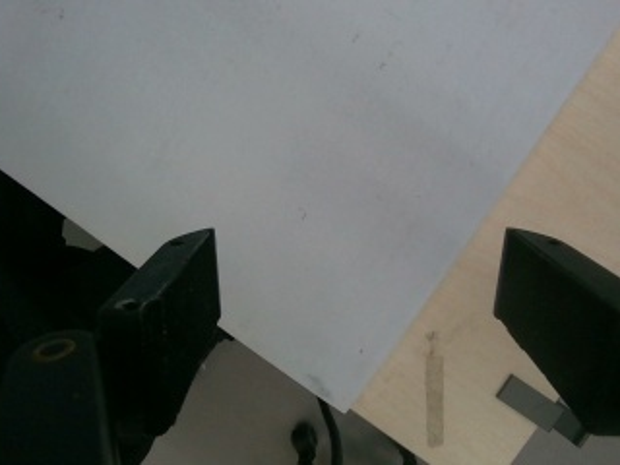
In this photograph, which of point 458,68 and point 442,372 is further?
point 442,372

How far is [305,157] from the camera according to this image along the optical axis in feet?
0.975

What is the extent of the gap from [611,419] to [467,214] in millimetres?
227

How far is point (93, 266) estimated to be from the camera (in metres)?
0.519

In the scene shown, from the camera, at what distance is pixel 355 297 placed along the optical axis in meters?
0.295

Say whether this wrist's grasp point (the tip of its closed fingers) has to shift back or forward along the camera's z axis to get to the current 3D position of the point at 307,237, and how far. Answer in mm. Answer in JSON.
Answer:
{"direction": "forward", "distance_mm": 185}

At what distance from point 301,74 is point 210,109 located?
0.229 ft

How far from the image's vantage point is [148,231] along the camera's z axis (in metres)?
0.309

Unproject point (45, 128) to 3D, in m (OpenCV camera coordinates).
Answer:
(-0.198, -0.078, 0.317)

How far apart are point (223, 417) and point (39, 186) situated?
33.06 inches

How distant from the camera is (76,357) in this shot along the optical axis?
0.062 m

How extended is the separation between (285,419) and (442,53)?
916mm

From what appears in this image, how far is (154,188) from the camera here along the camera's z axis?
30.9 centimetres

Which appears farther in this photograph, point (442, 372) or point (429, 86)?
point (442, 372)

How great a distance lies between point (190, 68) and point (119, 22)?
0.216 ft

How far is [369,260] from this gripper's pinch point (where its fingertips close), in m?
0.184

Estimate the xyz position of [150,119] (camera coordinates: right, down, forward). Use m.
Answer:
(-0.116, -0.083, 0.309)

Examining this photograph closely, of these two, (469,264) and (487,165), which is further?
(469,264)

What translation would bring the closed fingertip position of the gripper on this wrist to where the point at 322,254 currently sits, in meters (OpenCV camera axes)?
(-0.002, 0.009, 0.184)

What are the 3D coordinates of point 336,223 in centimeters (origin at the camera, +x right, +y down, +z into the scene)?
(1.9, -0.6, 29.5)

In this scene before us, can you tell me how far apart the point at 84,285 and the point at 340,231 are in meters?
0.359

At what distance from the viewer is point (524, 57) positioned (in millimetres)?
282

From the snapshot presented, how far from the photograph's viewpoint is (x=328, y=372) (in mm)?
297

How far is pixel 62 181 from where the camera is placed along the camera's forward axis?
1.036 feet

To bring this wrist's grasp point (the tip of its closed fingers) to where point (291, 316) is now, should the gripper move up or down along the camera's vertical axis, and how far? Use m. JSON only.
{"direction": "down", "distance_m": 0.053}
